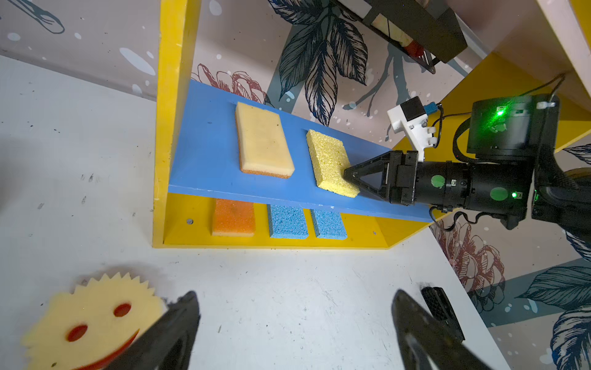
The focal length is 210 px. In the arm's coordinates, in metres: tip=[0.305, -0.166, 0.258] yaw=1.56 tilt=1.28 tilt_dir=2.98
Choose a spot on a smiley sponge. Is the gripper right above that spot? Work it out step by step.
Smiley sponge: pixel (89, 320)
Where the gripper would land: (197, 364)
Offset right in the picture ≈ -0.116 m
Offset up in the picture ≈ 0.025 m
Picture right, in the arm's axes = (cos(yaw), sin(yaw)) = (cos(1.56), sin(1.56)) = (0.011, 1.000)
Picture up, in the arm's axes = (-sin(yaw), cos(yaw)) = (-1.000, 0.011)
Move = offset right × picture right + offset up × picture up = -0.116 × (0.011, 1.000) + 0.025 × (-1.000, 0.011) = (-0.026, -0.116) m
Goal = tip + move = (0.305, -0.166) + (-0.026, -0.116) = (0.279, -0.282) m
Distance to move = √((-0.026)² + (-0.116)²) = 0.119 m
Lined up (within 0.02 m)? 0.119 ≥ 0.02, so no
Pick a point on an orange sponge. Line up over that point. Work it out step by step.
Orange sponge: pixel (234, 218)
Where the gripper would land: (197, 364)
Offset right in the picture ≈ 0.000 m
Offset up in the picture ≈ 0.175 m
Picture right, in the arm's axes = (cos(yaw), sin(yaw)) = (cos(1.56), sin(1.56)) = (0.011, 1.000)
Picture up, in the arm's axes = (-sin(yaw), cos(yaw)) = (-1.000, 0.011)
Move = offset right × picture right + offset up × picture up = 0.000 × (0.011, 1.000) + 0.175 × (-1.000, 0.011) = (-0.175, 0.002) m
Goal = tip + move = (0.305, -0.166) + (-0.175, 0.002) = (0.130, -0.164) m
Distance to move = √((-0.175)² + 0.002²) = 0.175 m
Lined up before moving (within 0.02 m)? 0.175 ≥ 0.02, so no
